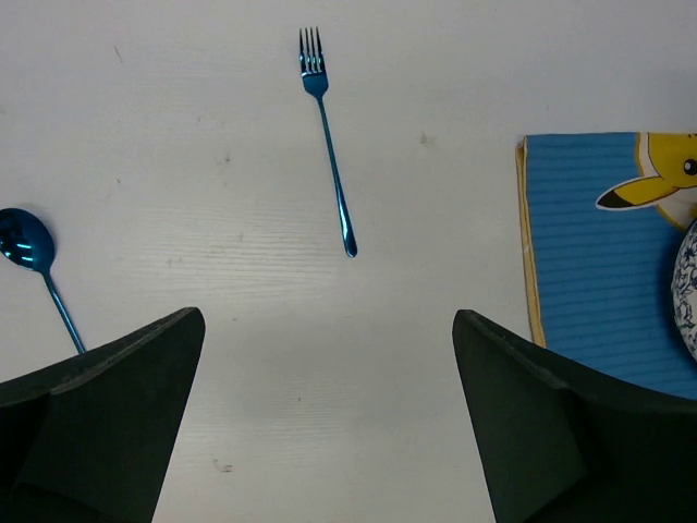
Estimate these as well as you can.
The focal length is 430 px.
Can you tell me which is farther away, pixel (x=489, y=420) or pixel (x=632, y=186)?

pixel (x=632, y=186)

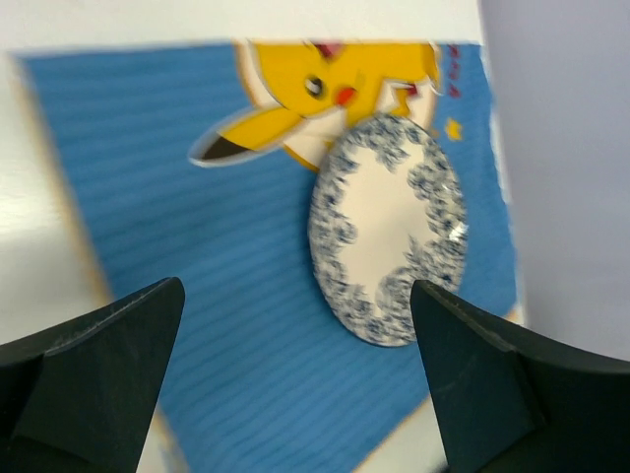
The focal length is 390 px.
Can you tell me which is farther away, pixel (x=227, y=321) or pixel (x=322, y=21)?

pixel (x=322, y=21)

